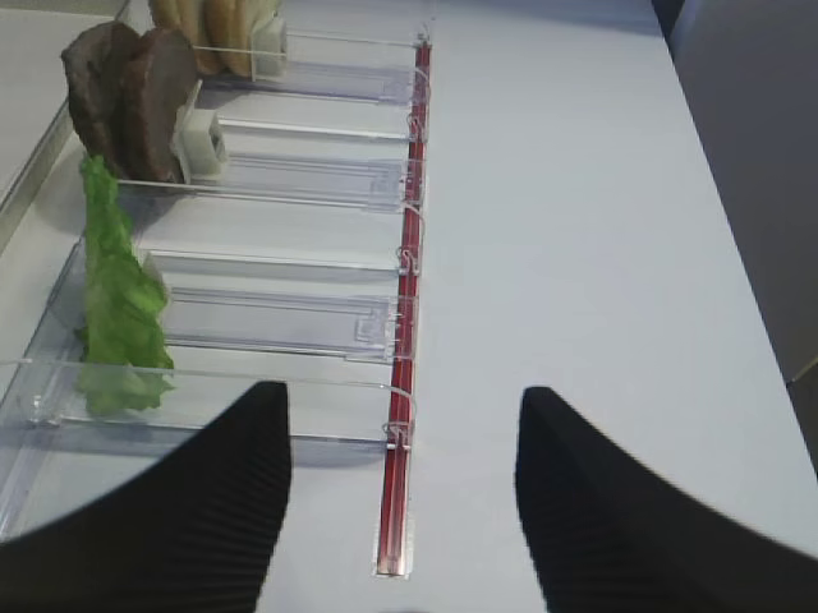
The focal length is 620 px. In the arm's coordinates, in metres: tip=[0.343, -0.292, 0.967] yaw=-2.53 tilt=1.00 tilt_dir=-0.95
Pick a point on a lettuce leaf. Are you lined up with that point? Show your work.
Lettuce leaf: pixel (125, 296)
Going straight down, the gripper lands at: (415, 585)
Gap right in the picture ≈ -0.114 m
Gap up in the picture ≈ 0.091 m
Picture right, in the arm's axes = (cos(yaw), sin(yaw)) = (cos(-2.53), sin(-2.53)) = (-0.819, -0.574)
Picture up, in the arm's axes = (-sin(yaw), cos(yaw)) = (0.574, -0.819)
Move = gap right · picture right + gap up · picture up = -0.114 · (-0.819, -0.574) + 0.091 · (0.574, -0.819) = (0.146, -0.009) m
Goal = tip + move = (0.343, -0.292) + (0.146, -0.009) = (0.489, -0.301) m
Length of the move = √(0.146² + (-0.009)²) = 0.146 m
Lined up (within 0.02 m)? 0.146 ≥ 0.02, so no
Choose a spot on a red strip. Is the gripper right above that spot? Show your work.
Red strip: pixel (396, 475)
Going straight down, the gripper lands at: (415, 585)
Gap right in the picture ≈ -0.008 m
Gap up in the picture ≈ 0.046 m
Picture right, in the arm's axes = (cos(yaw), sin(yaw)) = (cos(-2.53), sin(-2.53)) = (-0.819, -0.574)
Picture up, in the arm's axes = (-sin(yaw), cos(yaw)) = (0.574, -0.819)
Move = gap right · picture right + gap up · picture up = -0.008 · (-0.819, -0.574) + 0.046 · (0.574, -0.819) = (0.033, -0.033) m
Goal = tip + move = (0.343, -0.292) + (0.033, -0.033) = (0.376, -0.325) m
Length of the move = √(0.033² + (-0.033)²) = 0.047 m
Lined up (within 0.02 m)? 0.047 ≥ 0.02, so no
